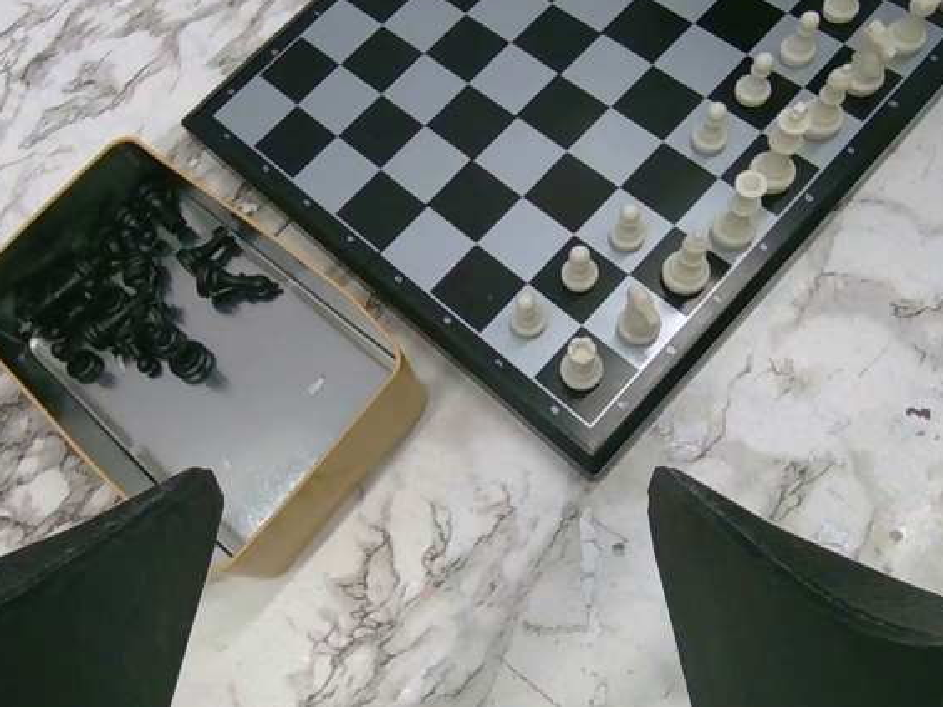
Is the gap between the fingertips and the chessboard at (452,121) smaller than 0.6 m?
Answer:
yes
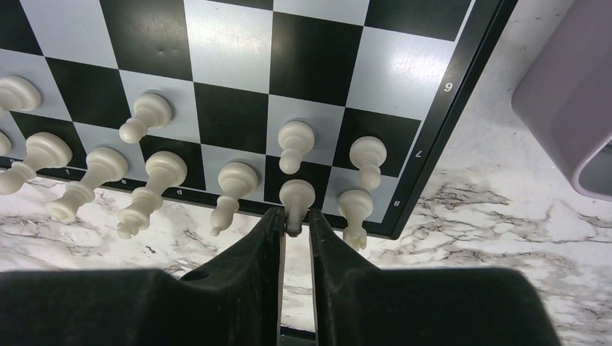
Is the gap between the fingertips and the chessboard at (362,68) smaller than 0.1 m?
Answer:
yes
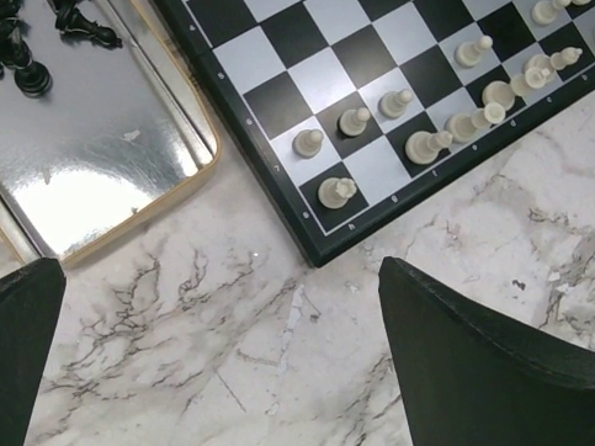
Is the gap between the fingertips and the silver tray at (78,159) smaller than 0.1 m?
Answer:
no
